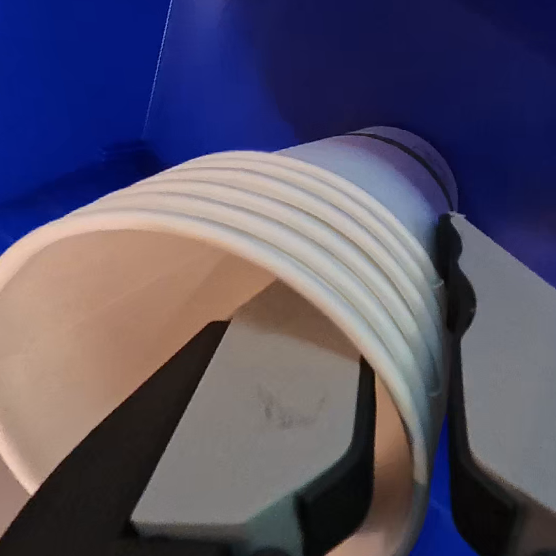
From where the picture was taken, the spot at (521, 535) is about 6.3 cm away.
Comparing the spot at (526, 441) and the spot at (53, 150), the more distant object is the spot at (53, 150).
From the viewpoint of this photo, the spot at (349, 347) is 8.9 cm away.
